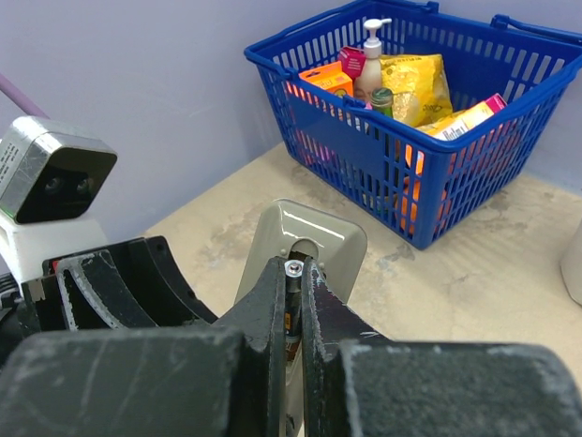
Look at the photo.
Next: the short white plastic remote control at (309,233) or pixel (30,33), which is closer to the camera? In the comparison between the short white plastic remote control at (309,233) and pixel (30,33), the closer to the camera is the short white plastic remote control at (309,233).
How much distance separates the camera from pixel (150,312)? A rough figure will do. In camera coordinates, pixel (150,312) has a depth of 8 in.
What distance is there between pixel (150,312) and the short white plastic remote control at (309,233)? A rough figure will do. Taking depth into account, pixel (150,312) and the short white plastic remote control at (309,233) are 4 in apart.
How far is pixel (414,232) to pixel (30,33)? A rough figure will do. In the real scene, pixel (414,232) and pixel (30,33) are separated by 21 in, point to point.
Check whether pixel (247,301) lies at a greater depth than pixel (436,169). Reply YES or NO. NO
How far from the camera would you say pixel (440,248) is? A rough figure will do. The range from the camera to pixel (440,248) is 20 in.
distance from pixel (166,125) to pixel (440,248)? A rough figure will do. The distance separating pixel (166,125) and pixel (440,248) is roughly 19 in.
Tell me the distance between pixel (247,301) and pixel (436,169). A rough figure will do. In the real scene, pixel (247,301) and pixel (436,169) are separated by 13 in, point to point.
